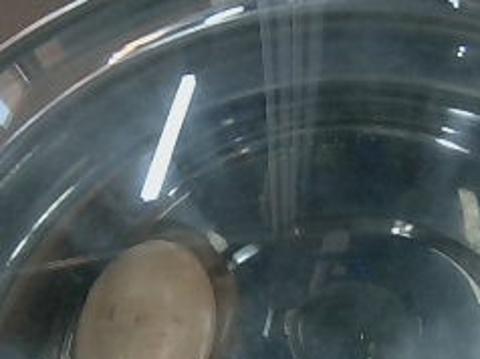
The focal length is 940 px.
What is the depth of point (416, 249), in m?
0.28
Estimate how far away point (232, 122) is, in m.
0.24
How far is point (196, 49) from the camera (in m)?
0.22
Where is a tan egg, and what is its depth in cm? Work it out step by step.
Position in the image: (150, 319)
Endpoints: (77, 332), (216, 332)
Size in pixels = 216 - 77 = 139 px
Physical size ≈ 4.2 cm
Distance = focal length × physical size / size in pixels = 940 × 4.2 / 139 = 28.4 cm
